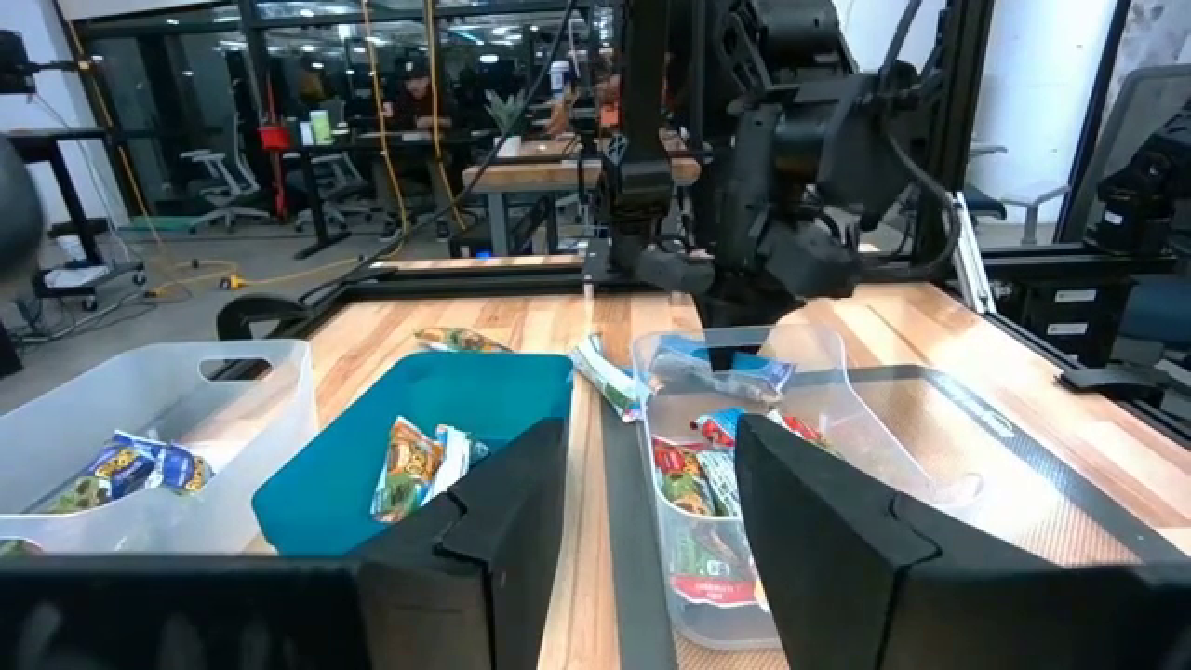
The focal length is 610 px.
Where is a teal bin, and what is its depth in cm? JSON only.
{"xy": [490, 393], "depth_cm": 43.8}
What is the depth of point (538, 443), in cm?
9.2
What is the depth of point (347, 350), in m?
0.641
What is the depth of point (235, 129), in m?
3.767
